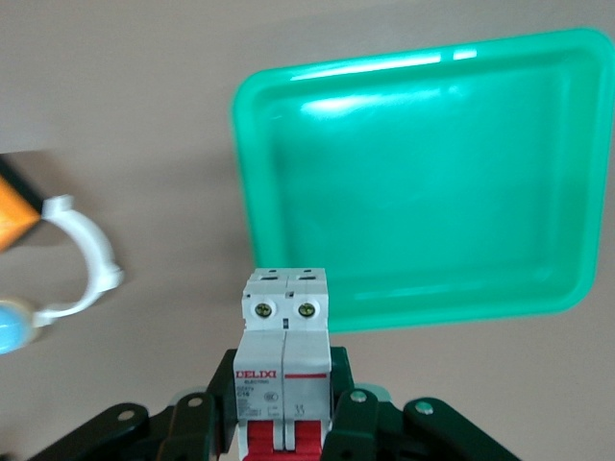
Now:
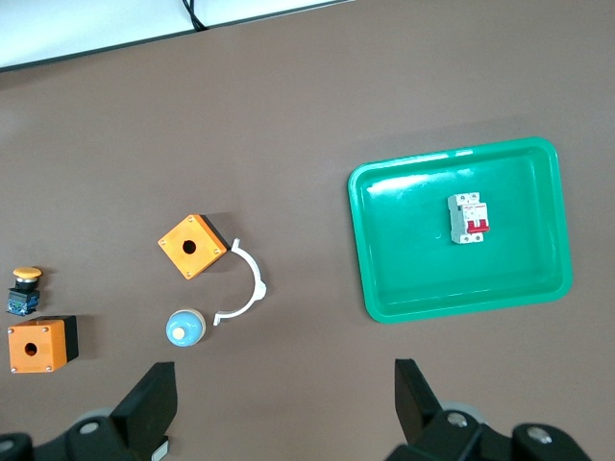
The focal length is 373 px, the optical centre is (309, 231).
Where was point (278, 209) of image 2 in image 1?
[125, 148]
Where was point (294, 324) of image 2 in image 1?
[167, 323]
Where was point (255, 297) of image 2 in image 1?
[98, 287]
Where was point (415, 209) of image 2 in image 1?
[355, 156]
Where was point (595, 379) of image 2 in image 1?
[591, 406]
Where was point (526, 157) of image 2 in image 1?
[558, 68]
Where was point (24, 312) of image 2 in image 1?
out of view
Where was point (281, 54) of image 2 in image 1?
out of view
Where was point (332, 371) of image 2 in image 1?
hidden
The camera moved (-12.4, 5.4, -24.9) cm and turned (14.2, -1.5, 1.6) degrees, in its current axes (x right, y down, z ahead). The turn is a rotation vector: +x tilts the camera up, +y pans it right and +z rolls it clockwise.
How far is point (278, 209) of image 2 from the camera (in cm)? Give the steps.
In image 1: (125, 148)
Lens distortion: small
With the camera's turn undone = (125, 148) rotated by (-14.2, 1.5, -1.6) degrees = (140, 247)
Shift in x = 140 - 278 = -138 px
Pixels from centre = 140 - 309 = -169 px
Depth = (focal length * move right - pixels from centre * move ahead) / shift = (373 * (-12.4) - (-169) * (-24.9)) / (-138) = (-4625.2 - 4208.1) / (-138) = -8833.3 / (-138) = 64.0 cm
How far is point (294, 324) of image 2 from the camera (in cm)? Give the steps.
In image 1: (167, 323)
Lens distortion: small
With the camera's turn undone = (167, 323) rotated by (-14.2, 1.5, -1.6) degrees = (169, 433)
Shift in x = 169 - 294 = -125 px
Pixels from centre = 169 - 309 = -140 px
Depth = (focal length * move right - pixels from centre * move ahead) / shift = (373 * (-12.4) - (-140) * (-24.9)) / (-125) = (-4625.2 - 3486) / (-125) = -8111.2 / (-125) = 64.9 cm
